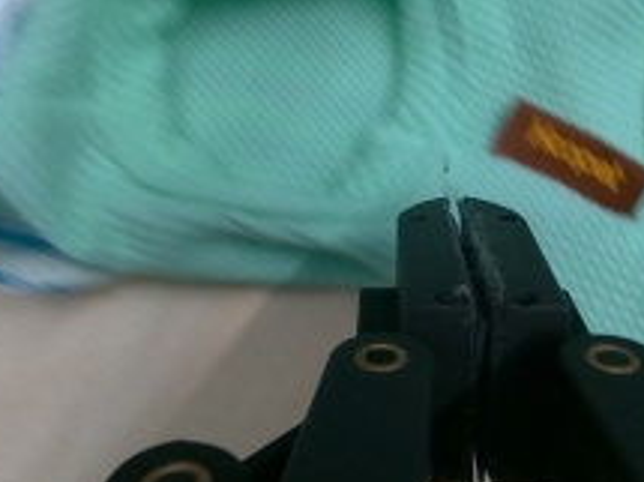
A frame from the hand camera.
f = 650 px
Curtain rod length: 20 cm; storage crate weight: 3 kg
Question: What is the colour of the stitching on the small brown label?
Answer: Yellow-orange

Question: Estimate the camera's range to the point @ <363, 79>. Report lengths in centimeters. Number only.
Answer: 12.6

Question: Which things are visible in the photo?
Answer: The photo shows a textured fabric item with a stitched label, part of a blue and white fabric, a pale surface and a gripper.

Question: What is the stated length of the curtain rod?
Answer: 20 cm

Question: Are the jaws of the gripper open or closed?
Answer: The jaws of the gripper are closed.

